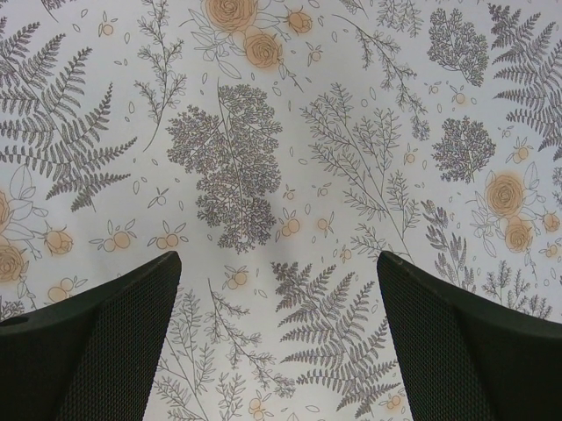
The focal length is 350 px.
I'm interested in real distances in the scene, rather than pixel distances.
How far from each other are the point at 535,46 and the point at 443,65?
9.7cm

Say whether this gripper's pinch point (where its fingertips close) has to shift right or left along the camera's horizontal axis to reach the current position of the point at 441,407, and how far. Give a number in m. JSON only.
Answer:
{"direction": "right", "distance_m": 0.043}

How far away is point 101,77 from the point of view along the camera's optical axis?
25.3cm

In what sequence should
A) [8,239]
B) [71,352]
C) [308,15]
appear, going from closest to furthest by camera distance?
1. [71,352]
2. [8,239]
3. [308,15]

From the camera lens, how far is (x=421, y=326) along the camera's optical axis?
103 millimetres

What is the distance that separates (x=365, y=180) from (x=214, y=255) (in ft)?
0.46

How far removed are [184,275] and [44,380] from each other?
0.676 ft

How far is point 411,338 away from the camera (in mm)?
111

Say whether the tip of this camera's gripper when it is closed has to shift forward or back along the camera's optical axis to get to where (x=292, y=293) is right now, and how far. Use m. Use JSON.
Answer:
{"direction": "forward", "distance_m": 0.134}

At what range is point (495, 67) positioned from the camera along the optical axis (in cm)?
30.8

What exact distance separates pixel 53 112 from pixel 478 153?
0.35 meters

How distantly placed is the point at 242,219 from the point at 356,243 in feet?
0.32

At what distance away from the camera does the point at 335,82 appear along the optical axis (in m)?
0.28

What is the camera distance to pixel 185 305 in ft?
0.88

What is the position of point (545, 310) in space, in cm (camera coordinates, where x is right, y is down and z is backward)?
(25.3, 9.2, -32.6)

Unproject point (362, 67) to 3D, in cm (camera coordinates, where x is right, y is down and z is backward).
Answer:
(6.8, -12.3, -28.7)

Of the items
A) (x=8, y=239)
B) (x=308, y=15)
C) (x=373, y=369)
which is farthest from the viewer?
(x=373, y=369)

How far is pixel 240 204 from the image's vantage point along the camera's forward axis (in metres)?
0.27

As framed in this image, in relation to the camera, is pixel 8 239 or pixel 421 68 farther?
pixel 421 68

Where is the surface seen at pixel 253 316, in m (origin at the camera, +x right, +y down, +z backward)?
(-0.023, 0.082, -0.278)

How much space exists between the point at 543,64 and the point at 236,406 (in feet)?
1.34

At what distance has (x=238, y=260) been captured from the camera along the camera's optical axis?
0.28 metres

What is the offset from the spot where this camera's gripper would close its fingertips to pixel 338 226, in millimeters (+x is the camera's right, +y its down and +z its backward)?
(49, -9, -139)

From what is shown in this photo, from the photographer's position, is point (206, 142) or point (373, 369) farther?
point (373, 369)

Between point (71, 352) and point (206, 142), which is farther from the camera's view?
point (206, 142)

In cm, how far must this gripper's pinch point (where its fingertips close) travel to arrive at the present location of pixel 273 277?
13.5

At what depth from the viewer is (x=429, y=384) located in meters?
0.10
